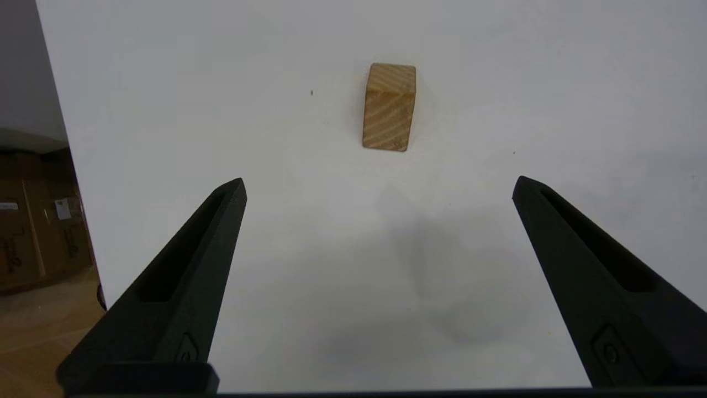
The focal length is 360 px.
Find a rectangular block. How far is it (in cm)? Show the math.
Location: (391, 78)
Opposite edges: (384, 149), (393, 64)
Size in pixels = sqrt((393 - 384)**2 + (149 - 64)**2) = 85 px
Physical size ~ 4.6 cm
Depth = focal length * physical size / size in pixels = 360 * 4.6 / 85 = 19.5 cm
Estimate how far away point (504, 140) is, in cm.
19.3
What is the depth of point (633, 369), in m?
0.07
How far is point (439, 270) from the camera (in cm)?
19.3
